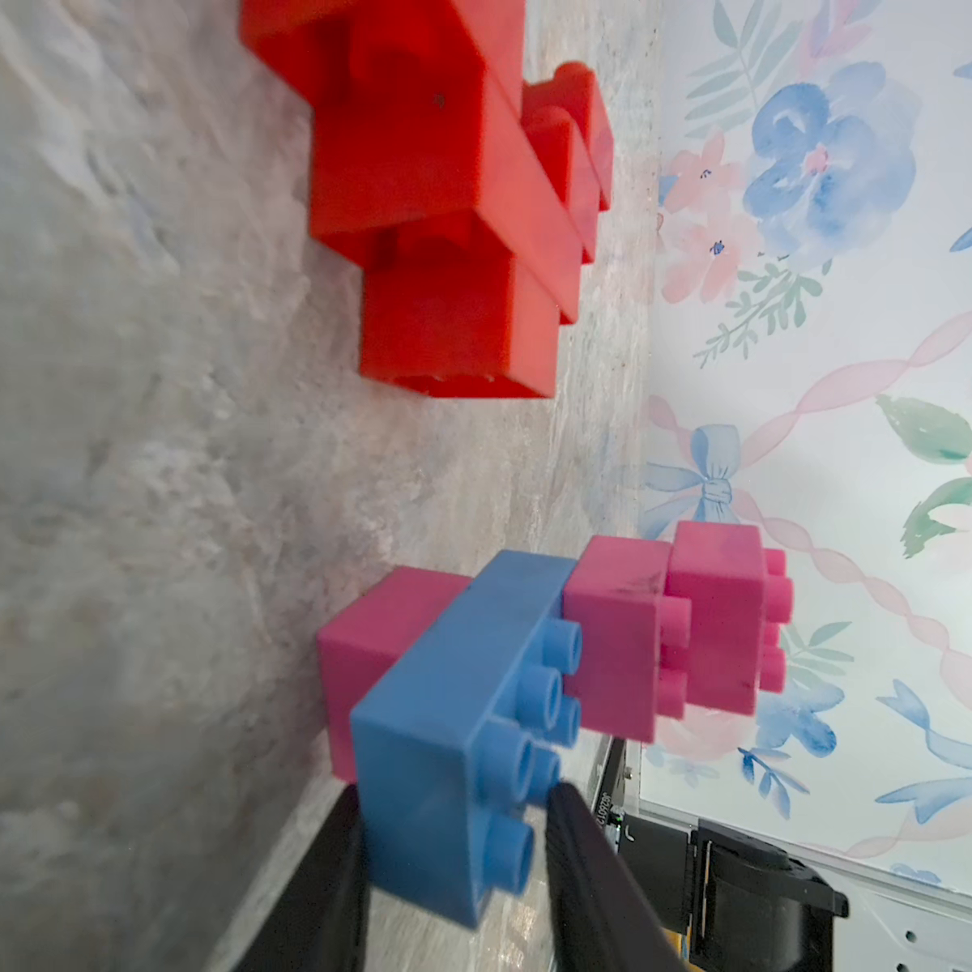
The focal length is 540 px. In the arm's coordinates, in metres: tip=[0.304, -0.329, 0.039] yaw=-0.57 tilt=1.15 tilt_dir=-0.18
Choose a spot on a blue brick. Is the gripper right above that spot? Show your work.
Blue brick: at (451, 717)
Going straight down, the gripper lands at: (350, 767)
Gap right in the image ≈ -0.016 m, after correcting for the viewing angle (in raw pixels, the point is right of the landing spot)
Gap up in the image ≈ 0.024 m
Image right, in the arm's axes = (cos(yaw), sin(yaw)) = (cos(-0.57), sin(-0.57)) = (0.842, -0.540)
Image up, in the arm's axes = (-sin(yaw), cos(yaw)) = (0.540, 0.842)
Move = gap right × image right + gap up × image up = -0.016 × (0.842, -0.540) + 0.024 × (0.540, 0.842) = (-0.001, 0.029) m
Target = tip + move = (0.304, -0.329) + (-0.001, 0.029) = (0.303, -0.300) m
Distance to move = √((-0.001)² + 0.029²) = 0.029 m
Lined up (within 0.02 m)? 0.029 ≥ 0.02, so no
